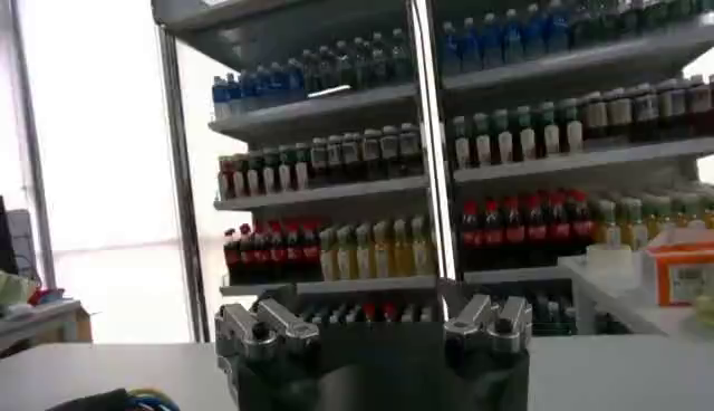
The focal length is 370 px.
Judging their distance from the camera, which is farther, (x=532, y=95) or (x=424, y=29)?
(x=532, y=95)

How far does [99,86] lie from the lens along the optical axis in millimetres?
2469

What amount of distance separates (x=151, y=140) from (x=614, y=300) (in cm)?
258.4

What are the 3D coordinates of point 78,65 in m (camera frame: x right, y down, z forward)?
(-1.936, -1.006, 2.502)

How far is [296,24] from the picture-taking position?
1.482 metres

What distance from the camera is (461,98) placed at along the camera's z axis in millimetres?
1404

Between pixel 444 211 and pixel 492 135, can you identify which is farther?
pixel 492 135

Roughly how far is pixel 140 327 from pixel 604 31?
9.793 feet

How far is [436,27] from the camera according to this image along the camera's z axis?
1.272m

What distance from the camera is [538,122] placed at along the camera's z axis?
126.2 centimetres

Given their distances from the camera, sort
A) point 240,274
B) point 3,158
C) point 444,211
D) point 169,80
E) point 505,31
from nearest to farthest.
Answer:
1. point 444,211
2. point 505,31
3. point 240,274
4. point 169,80
5. point 3,158

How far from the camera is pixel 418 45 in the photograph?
1221 mm

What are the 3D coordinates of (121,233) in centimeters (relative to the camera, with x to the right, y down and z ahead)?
(-163.3, 14.4, 249.0)

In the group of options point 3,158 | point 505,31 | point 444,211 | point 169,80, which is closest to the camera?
point 444,211

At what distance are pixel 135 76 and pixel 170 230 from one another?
1.030 meters

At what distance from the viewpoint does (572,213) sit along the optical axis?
1215 mm

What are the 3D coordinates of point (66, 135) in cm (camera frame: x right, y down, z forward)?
(-207.3, -53.9, 256.8)

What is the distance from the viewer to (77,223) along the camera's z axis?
8.477ft

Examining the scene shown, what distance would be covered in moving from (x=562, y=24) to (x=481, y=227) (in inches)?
29.28

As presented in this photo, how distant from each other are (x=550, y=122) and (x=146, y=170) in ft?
7.735

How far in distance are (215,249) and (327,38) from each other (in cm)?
142.9

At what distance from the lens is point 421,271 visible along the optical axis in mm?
1332

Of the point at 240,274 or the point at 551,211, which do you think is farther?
the point at 240,274
